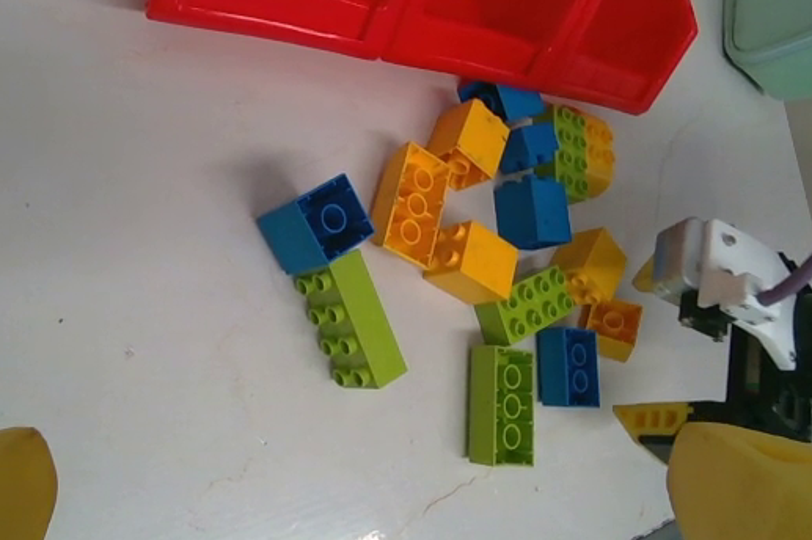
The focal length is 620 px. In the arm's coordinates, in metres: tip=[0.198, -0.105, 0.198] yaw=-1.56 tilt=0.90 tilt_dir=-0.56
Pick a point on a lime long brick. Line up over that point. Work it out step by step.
Lime long brick: pixel (351, 319)
Going straight down, the gripper lands at: (94, 423)
Offset right in the picture ≈ 0.099 m
Offset up in the picture ≈ 0.044 m
Picture right, in the arm's axes = (cos(yaw), sin(yaw)) = (cos(-1.56), sin(-1.56)) = (0.011, -1.000)
Picture up, in the arm's axes = (-sin(yaw), cos(yaw)) = (1.000, 0.011)
Move = offset right × picture right + offset up × picture up = 0.099 × (0.011, -1.000) + 0.044 × (1.000, 0.011) = (0.045, -0.099) m
Goal = tip + move = (0.198, -0.105) + (0.045, -0.099) = (0.243, -0.204) m
Length of the move = √(0.045² + (-0.099)²) = 0.109 m
Lined up to begin with (within 0.02 m)? 0.109 ≥ 0.02, so no
